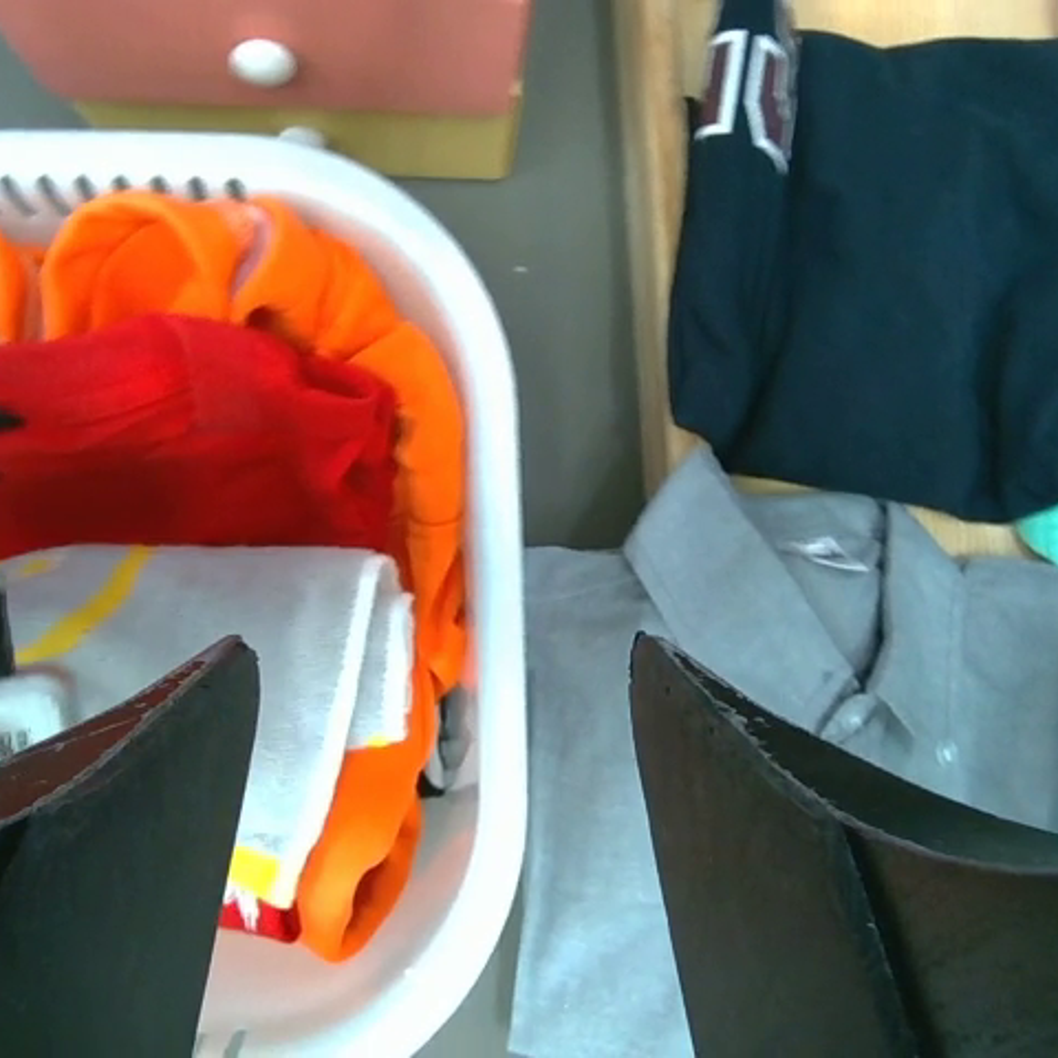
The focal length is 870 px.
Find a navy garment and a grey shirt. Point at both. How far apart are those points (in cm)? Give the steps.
Navy garment: pixel (907, 243), depth: about 37.9 cm
Grey shirt: pixel (796, 640), depth: about 32.2 cm
Offset across the image: about 18.3 cm
Depth offset = 37.9 - 32.2 = 5.7 cm
Distance = sqrt(offset across the image^2 + depth offset^2) = sqrt(18.3^2 + 5.7^2) = 19.2 cm
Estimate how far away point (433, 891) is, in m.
0.274
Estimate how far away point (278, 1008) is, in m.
0.261
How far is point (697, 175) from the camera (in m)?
0.344
